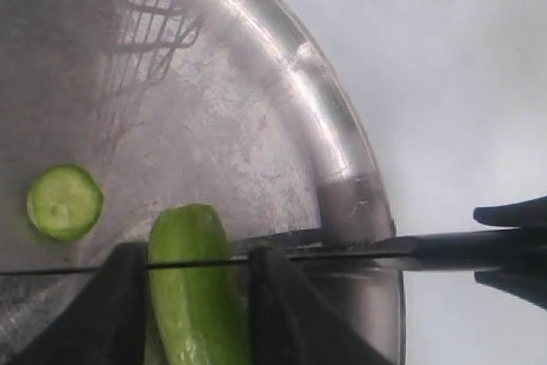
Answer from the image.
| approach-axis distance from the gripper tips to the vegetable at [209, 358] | 0.9 centimeters. |
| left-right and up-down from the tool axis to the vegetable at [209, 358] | 0.3 centimeters right, then 2.7 centimeters down. |
